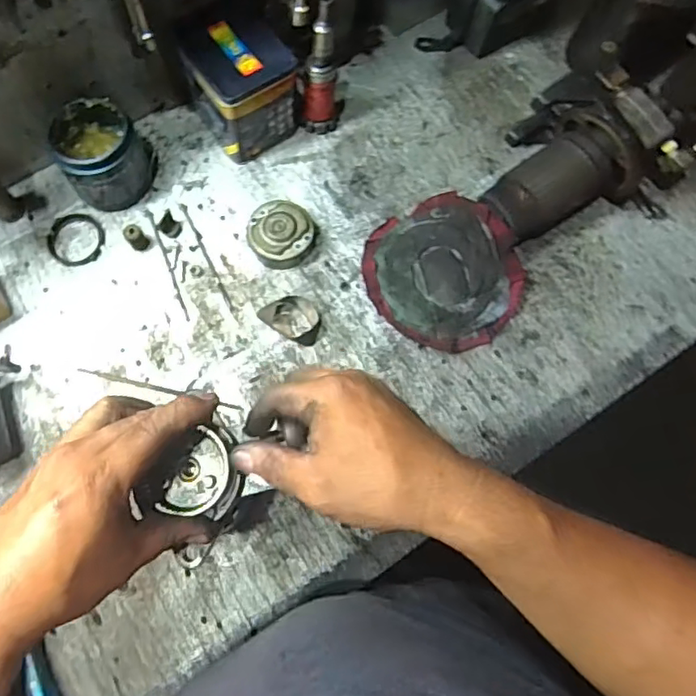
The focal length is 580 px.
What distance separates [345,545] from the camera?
0.586m

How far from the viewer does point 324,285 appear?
2.112 ft

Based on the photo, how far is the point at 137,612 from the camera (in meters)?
0.553

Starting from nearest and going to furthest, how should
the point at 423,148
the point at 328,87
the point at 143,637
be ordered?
the point at 143,637 → the point at 328,87 → the point at 423,148

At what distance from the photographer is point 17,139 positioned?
0.591 m

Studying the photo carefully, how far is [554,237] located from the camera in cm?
68.2

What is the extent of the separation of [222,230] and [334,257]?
5.28 inches

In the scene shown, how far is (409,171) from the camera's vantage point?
2.255 feet

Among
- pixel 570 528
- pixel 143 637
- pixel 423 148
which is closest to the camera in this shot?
pixel 570 528

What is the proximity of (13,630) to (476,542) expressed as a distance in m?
0.252

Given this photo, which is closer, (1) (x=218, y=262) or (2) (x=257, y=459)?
(2) (x=257, y=459)

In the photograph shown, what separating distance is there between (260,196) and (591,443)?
170.9 centimetres

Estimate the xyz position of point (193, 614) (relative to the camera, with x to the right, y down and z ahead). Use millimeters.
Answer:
(-146, 242, 557)

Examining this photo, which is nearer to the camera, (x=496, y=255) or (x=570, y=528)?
(x=570, y=528)

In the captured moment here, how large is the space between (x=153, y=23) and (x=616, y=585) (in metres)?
0.635

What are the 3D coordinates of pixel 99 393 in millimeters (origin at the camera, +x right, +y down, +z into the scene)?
(-262, 47, 591)

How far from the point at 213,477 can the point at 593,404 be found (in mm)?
424

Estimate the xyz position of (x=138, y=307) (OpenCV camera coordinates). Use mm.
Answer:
(-234, -45, 620)

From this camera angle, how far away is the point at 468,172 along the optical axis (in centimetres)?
69.0

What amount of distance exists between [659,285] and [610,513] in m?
1.609

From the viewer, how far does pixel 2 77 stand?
0.501 m

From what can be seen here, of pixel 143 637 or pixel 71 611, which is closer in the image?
pixel 71 611

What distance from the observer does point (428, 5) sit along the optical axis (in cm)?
72.3
